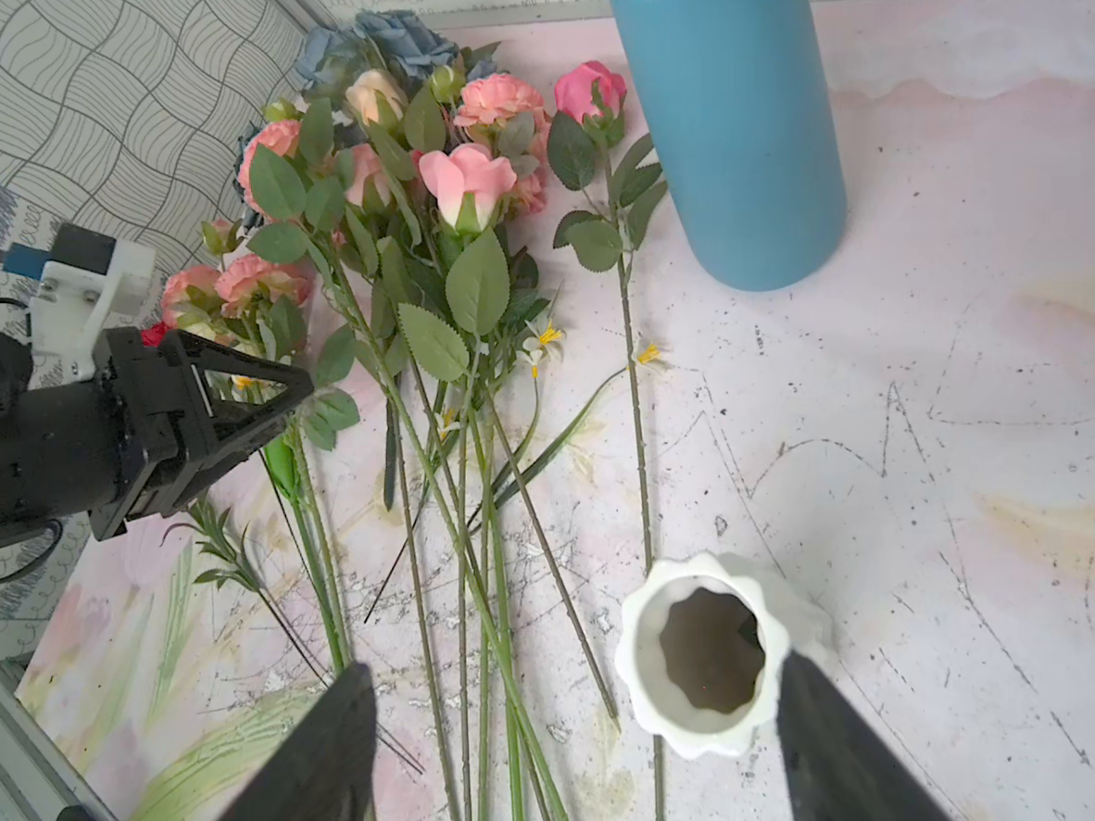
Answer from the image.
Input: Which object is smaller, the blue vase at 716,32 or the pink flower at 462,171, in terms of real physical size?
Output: pink flower
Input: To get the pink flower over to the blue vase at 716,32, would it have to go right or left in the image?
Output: right
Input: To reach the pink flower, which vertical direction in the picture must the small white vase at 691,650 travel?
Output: up
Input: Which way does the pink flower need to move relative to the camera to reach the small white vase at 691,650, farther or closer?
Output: closer
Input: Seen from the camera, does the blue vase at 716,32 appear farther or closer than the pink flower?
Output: closer
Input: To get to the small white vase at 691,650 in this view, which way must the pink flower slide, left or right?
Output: right
